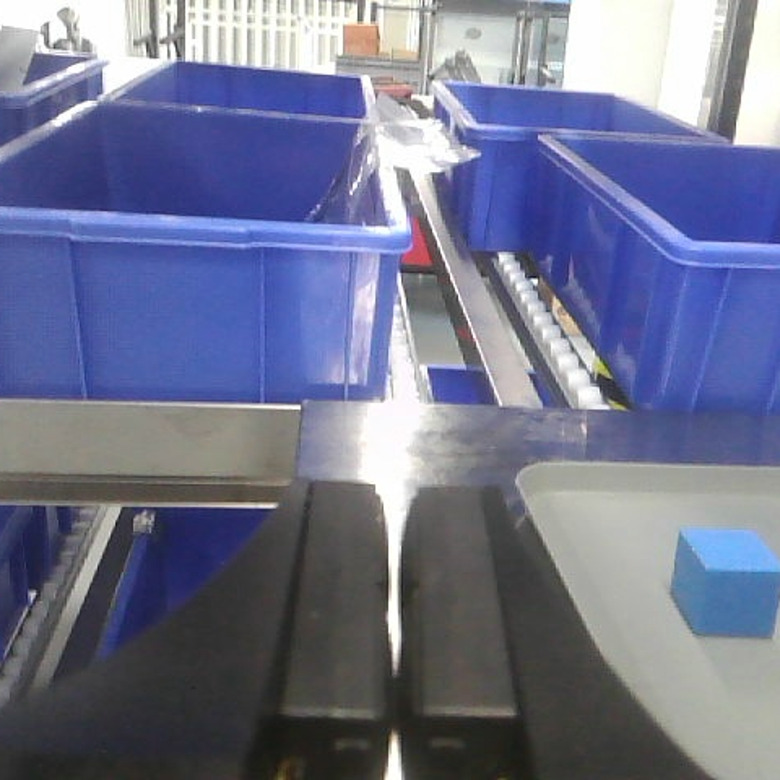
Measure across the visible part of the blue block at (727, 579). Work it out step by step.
True span ≈ 4.5 cm
Edges: (725, 634), (730, 530)
Apparent span = √((730 - 725)² + (634 - 530)²) = 104 px
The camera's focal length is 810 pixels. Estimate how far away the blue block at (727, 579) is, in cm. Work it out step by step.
Distance = focal length × true span / apparent span = 810 × 4.5 / 104 = 35.0 cm
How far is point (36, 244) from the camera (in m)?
0.560
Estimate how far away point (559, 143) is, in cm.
92.4
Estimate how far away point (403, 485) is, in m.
0.486
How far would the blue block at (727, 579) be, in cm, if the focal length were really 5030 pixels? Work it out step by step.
Distance = focal length × true span / apparent span = 5030 × 4.5 / 104 = 217.6 cm
